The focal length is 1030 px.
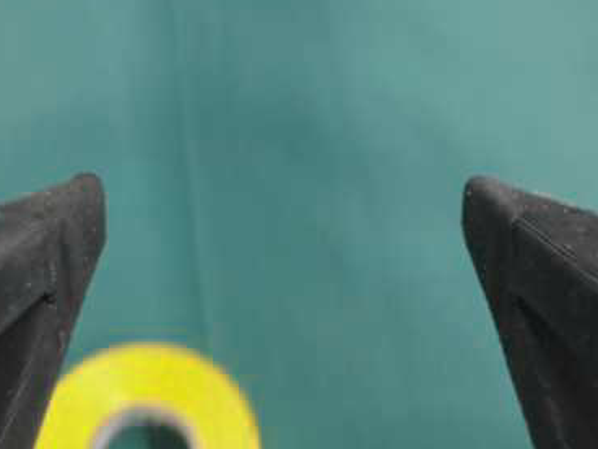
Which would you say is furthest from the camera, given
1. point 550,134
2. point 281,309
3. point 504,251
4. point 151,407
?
point 550,134

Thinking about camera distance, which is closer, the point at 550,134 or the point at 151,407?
the point at 151,407

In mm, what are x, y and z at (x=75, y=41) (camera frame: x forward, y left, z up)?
(414, 91, 74)

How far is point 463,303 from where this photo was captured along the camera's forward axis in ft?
1.260

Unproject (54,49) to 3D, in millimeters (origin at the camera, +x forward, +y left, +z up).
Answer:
(412, 99, 70)

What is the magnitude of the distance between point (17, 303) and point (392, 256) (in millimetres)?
268

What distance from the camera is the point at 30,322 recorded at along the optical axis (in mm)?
142

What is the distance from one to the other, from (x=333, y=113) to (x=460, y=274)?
0.265 feet

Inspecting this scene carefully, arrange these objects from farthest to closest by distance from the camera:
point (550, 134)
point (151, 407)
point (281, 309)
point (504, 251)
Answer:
point (550, 134) → point (281, 309) → point (151, 407) → point (504, 251)

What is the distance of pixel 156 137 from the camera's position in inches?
15.77

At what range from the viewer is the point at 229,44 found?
41.8 cm

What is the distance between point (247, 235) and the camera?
388 millimetres

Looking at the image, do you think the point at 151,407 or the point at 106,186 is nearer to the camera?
the point at 151,407

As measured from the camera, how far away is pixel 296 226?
1.282ft

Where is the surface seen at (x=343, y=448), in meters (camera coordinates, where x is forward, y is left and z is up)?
(0.362, -0.015, -0.077)

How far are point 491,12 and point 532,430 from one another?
0.320m

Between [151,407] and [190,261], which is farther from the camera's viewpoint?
[190,261]

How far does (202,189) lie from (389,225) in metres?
0.072

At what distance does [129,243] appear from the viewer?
38.4 cm

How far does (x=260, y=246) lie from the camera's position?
387 mm

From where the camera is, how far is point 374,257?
38.8 centimetres

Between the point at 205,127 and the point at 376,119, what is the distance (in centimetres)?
6.8

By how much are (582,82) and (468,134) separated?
0.180 ft
